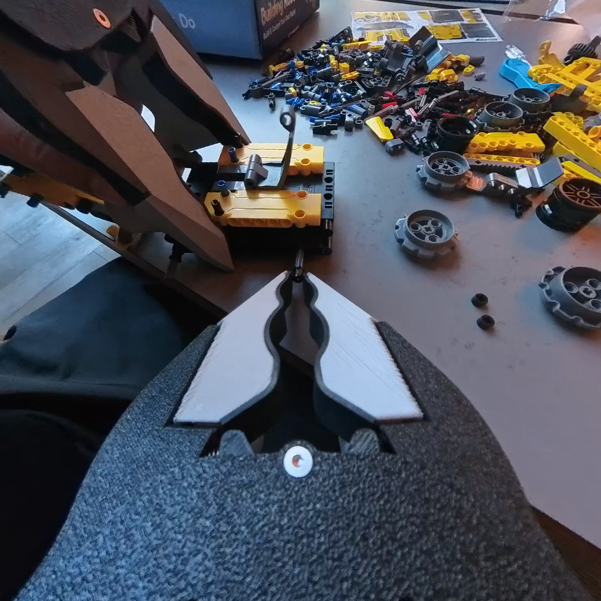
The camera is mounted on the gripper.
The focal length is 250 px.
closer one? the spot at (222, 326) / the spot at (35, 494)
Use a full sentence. Checking the spot at (222, 326) against the spot at (35, 494), the one with less depth is the spot at (222, 326).
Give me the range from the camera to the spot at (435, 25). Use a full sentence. The distance from the camera to the spot at (435, 25) is 14.1 inches.
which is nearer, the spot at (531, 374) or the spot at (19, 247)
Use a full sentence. Between the spot at (531, 374) and the spot at (19, 247), the one closer to the camera is the spot at (531, 374).
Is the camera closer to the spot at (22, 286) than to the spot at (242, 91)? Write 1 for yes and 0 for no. 0
